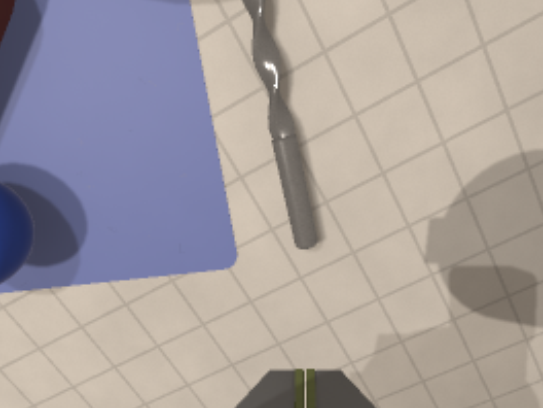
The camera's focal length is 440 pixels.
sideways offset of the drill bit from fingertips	1.1cm left
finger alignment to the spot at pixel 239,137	3.2cm left, 3.7cm up
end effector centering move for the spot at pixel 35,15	12.2cm left, 9.1cm up
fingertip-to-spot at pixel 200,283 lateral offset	5.8cm left
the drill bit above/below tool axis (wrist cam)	5.0cm up
